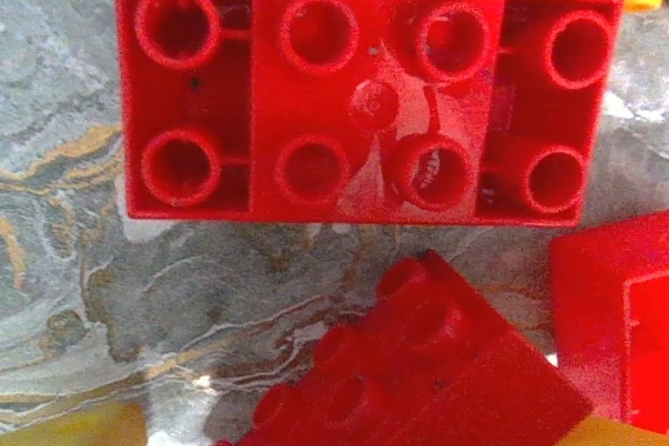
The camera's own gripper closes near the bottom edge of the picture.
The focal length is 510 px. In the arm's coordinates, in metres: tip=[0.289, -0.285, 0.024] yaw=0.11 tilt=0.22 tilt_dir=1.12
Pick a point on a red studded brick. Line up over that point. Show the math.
Red studded brick: pixel (395, 433)
Where the gripper would land: (317, 429)
Gap right in the image ≈ 0.006 m
Gap up in the image ≈ 0.018 m
Image right, in the arm's axes = (cos(yaw), sin(yaw)) = (cos(0.11), sin(0.11)) = (0.994, 0.110)
Image up, in the arm's axes = (-sin(yaw), cos(yaw)) = (-0.110, 0.994)
Move = gap right × image right + gap up × image up = 0.006 × (0.994, 0.110) + 0.018 × (-0.110, 0.994) = (0.004, 0.019) m
Target = tip + move = (0.289, -0.285) + (0.004, 0.019) = (0.293, -0.266) m
Distance to move = √(0.004² + 0.019²) = 0.019 m
Lined up before moving (within 0.02 m)? 0.019 < 0.02, so yes
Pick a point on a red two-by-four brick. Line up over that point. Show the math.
Red two-by-four brick: pixel (362, 89)
Where the gripper would land: (317, 429)
Gap right in the image ≈ 0.003 m
Gap up in the image ≈ 0.059 m
Image right, in the arm's axes = (cos(yaw), sin(yaw)) = (cos(0.11), sin(0.11)) = (0.994, 0.110)
Image up, in the arm's axes = (-sin(yaw), cos(yaw)) = (-0.110, 0.994)
Move = gap right × image right + gap up × image up = 0.003 × (0.994, 0.110) + 0.059 × (-0.110, 0.994) = (-0.004, 0.059) m
Target = tip + move = (0.289, -0.285) + (-0.004, 0.059) = (0.285, -0.226) m
Distance to move = √((-0.004)² + 0.059²) = 0.059 m
Lined up before moving (within 0.02 m)? 0.059 ≥ 0.02, so no
